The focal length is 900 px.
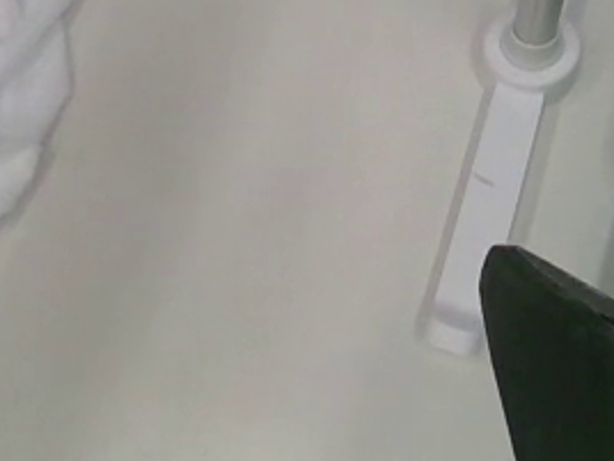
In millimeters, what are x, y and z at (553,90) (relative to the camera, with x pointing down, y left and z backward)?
(-82, -143, -530)

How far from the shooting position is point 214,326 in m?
0.516

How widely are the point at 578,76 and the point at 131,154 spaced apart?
27.8cm

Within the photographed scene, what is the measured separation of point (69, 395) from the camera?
1.665 feet

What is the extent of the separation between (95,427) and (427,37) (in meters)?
0.308

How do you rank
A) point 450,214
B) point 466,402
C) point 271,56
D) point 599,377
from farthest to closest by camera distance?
1. point 271,56
2. point 450,214
3. point 466,402
4. point 599,377

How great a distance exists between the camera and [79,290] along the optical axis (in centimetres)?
52.6

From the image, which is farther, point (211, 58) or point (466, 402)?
point (211, 58)

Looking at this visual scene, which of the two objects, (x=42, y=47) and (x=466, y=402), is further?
(x=42, y=47)

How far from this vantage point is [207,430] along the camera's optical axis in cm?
49.9

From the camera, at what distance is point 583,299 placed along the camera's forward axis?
12.0 cm

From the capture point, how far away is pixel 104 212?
0.541 meters

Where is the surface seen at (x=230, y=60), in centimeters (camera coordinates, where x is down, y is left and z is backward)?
(-10.9, 5.0, -56.9)

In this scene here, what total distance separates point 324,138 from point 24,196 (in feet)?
0.622

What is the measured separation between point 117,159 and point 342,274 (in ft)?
0.513

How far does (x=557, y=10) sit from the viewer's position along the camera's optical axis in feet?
1.580

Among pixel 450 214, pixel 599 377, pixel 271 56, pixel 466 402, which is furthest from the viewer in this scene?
pixel 271 56

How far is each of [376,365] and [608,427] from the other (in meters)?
0.403

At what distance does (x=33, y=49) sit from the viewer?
57.6 centimetres

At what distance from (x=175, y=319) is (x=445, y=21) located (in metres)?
0.251

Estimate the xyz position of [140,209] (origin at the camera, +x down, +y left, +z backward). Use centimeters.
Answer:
(-1.3, 10.1, -54.1)

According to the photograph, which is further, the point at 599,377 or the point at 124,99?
the point at 124,99

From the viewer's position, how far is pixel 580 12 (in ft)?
1.857
